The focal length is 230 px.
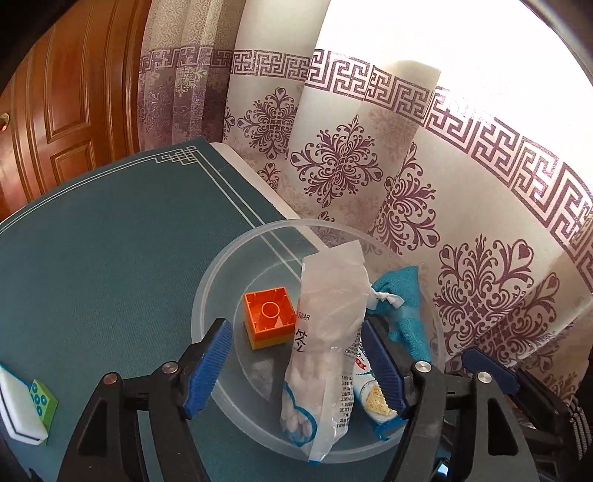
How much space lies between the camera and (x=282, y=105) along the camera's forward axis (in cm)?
34.4

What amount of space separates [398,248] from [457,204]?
86 mm

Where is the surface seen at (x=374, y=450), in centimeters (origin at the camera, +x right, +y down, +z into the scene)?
(5.1, 12.7, 10.8)

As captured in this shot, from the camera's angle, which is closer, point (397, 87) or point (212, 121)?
point (397, 87)

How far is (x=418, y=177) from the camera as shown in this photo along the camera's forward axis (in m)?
0.188

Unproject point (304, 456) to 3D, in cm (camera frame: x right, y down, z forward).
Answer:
(0.3, 11.9, 10.1)

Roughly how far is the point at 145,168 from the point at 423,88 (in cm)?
42.5

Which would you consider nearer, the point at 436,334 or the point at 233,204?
the point at 436,334

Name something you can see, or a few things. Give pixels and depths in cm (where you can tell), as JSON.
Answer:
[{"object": "teal mat", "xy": [111, 259], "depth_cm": 18.6}, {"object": "clear round plastic bowl", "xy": [222, 271]}, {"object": "brown wooden door", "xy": [67, 111]}, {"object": "white curtain", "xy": [389, 167], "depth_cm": 27.5}, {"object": "orange building block", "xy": [268, 315], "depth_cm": 15.7}, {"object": "white sponge", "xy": [17, 408]}]

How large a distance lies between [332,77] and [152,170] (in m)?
0.301

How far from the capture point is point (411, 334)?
170 millimetres

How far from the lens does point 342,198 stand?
0.340m

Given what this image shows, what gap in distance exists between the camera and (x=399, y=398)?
0.064 m

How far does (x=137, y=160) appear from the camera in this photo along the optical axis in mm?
307

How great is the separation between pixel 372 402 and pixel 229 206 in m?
0.264

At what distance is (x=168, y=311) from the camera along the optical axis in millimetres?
175

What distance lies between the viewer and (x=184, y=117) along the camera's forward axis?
0.352 meters

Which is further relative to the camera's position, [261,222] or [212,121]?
[212,121]
